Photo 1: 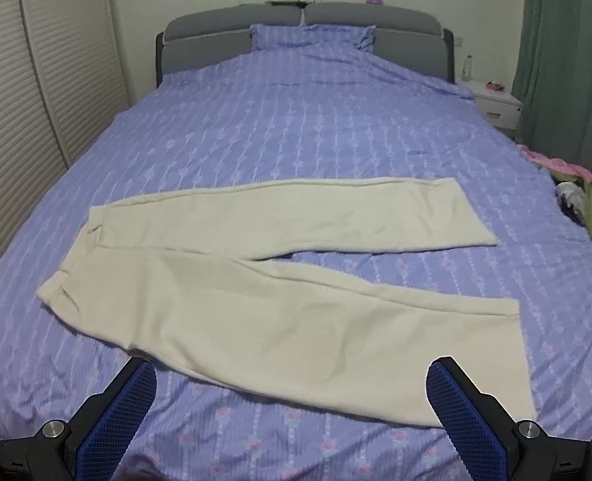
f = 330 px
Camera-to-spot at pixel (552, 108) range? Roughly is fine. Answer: approximately 1.4 metres
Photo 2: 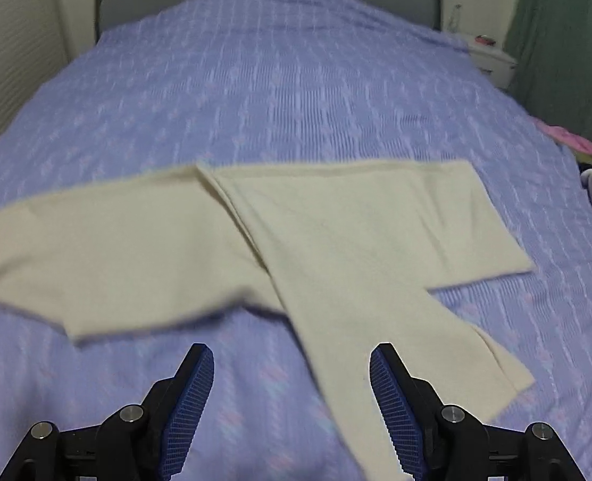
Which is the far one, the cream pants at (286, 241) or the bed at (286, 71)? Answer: the bed
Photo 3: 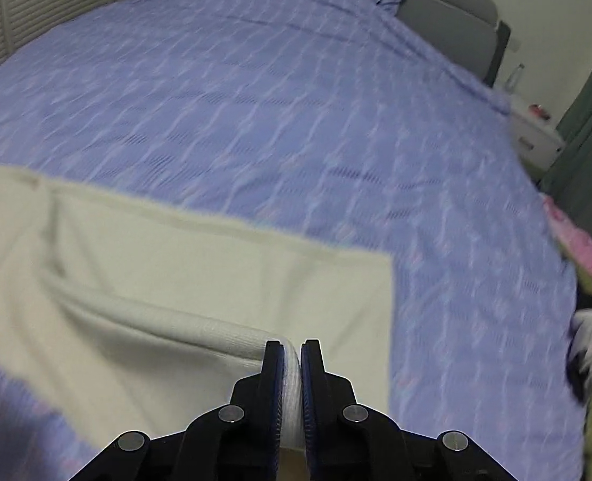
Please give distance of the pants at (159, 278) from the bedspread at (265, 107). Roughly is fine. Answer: approximately 0.4 metres
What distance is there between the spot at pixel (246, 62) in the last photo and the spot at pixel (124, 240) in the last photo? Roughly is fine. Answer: approximately 0.5 metres
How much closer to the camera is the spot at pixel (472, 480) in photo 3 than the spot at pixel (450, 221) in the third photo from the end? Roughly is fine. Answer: 0.6 metres
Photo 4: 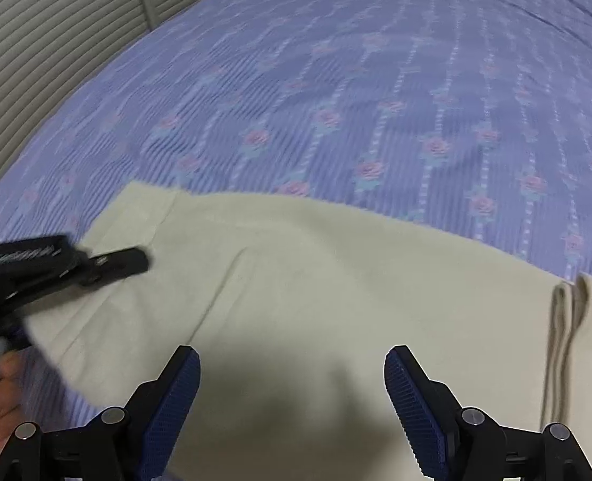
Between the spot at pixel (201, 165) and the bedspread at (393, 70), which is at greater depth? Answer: the bedspread at (393, 70)
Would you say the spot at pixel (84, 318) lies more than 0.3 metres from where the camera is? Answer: no
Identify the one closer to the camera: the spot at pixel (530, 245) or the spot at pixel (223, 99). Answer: the spot at pixel (530, 245)
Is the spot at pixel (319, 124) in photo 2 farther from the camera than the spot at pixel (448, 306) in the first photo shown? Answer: yes
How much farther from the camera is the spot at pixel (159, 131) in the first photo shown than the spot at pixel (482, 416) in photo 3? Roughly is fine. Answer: 0.8 metres
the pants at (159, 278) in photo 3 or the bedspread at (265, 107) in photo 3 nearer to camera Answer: the pants
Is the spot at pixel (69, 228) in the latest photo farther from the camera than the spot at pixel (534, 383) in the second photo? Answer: no
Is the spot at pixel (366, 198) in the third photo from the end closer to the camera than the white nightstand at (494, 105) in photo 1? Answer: yes
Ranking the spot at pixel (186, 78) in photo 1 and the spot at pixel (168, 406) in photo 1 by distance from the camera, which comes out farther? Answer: the spot at pixel (186, 78) in photo 1
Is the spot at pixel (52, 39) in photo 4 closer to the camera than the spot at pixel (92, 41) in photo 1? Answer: yes
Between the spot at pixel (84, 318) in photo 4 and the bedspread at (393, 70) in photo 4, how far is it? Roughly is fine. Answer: approximately 0.4 metres
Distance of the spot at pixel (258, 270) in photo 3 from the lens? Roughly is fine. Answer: approximately 0.4 metres
